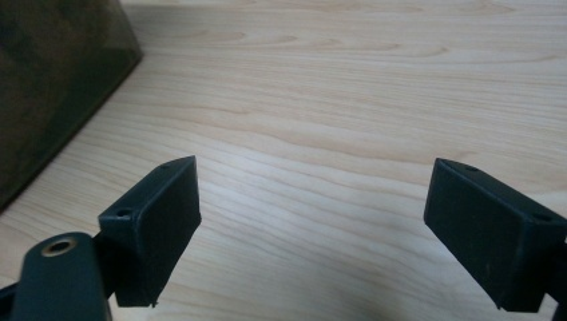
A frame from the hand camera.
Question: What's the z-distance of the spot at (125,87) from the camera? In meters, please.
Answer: 0.241

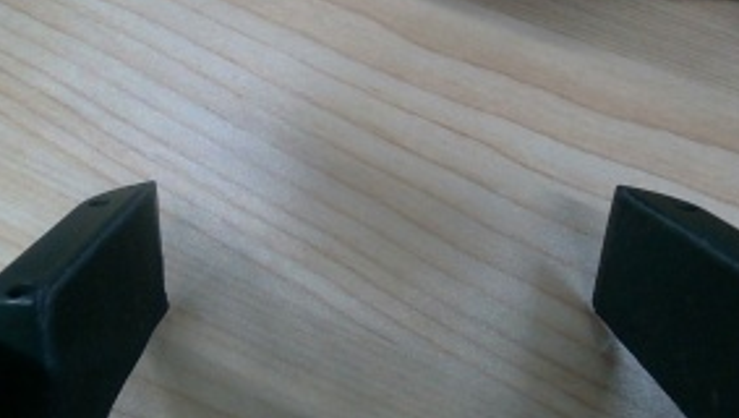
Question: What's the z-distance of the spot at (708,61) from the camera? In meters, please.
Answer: 0.138

